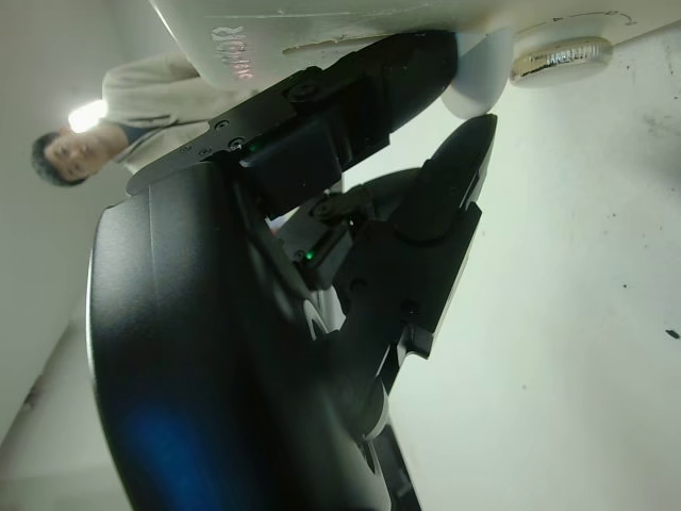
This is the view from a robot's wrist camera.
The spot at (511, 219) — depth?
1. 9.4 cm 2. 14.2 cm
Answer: 2
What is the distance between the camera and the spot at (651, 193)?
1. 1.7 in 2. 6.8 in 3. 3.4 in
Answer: 3
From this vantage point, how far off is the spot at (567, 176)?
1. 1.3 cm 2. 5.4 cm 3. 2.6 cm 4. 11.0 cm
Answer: 4
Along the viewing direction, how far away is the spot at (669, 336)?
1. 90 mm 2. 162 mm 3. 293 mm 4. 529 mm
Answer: 1
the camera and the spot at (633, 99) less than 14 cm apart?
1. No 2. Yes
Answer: 2
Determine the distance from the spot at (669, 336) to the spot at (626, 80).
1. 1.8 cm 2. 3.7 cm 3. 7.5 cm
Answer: 3
